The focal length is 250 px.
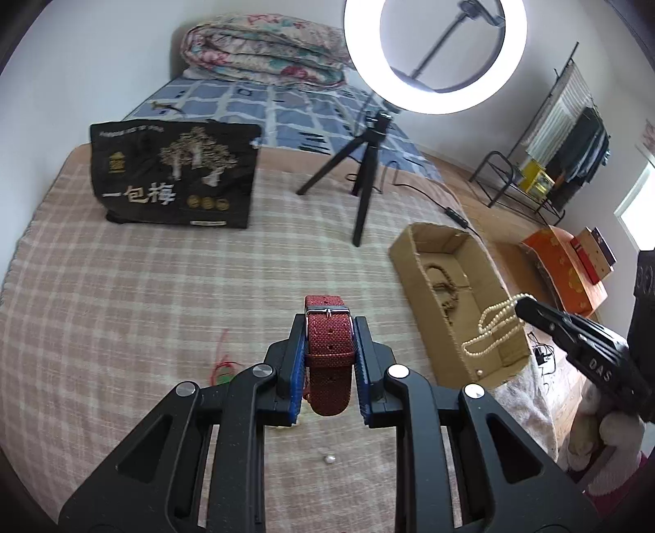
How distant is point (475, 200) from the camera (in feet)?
5.212

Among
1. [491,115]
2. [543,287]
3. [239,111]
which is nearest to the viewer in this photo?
[239,111]

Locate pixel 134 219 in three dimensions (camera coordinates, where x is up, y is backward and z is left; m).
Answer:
(0.054, -0.274, 0.270)

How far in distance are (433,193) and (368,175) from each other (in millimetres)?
342

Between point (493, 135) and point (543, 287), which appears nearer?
point (543, 287)

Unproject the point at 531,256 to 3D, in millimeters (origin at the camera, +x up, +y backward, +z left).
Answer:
(14, -1346, -1421)

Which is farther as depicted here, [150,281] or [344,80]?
[344,80]

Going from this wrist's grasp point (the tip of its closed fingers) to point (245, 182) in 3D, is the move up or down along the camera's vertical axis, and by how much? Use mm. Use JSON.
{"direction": "up", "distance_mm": 126}

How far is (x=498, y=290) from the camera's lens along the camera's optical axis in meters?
0.359

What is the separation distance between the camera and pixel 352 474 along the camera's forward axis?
0.615 ft

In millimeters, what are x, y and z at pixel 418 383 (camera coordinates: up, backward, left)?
(-39, -68, -28)

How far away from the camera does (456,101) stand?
10.46 inches

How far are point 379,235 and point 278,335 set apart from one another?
246 mm

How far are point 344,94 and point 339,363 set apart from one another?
51.47 inches

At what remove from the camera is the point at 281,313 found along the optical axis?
0.282 meters

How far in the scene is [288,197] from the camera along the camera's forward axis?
41.0 cm

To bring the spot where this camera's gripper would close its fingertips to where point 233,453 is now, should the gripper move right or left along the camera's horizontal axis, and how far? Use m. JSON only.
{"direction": "left", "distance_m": 0.022}

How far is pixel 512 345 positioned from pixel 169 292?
499 mm

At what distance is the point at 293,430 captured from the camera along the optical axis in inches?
8.08

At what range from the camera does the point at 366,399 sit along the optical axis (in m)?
0.069

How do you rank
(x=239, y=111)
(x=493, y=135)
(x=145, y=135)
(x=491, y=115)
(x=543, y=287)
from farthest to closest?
1. (x=493, y=135)
2. (x=491, y=115)
3. (x=543, y=287)
4. (x=239, y=111)
5. (x=145, y=135)

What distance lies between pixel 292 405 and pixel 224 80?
111.3cm

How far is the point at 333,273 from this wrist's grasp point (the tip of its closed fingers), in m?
0.211

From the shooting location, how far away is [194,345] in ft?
0.735

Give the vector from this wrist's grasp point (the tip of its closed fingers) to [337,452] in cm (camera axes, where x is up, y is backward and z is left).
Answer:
(-16.2, -7.1, -0.9)

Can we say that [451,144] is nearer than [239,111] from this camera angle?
No

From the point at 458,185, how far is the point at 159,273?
1.875 metres
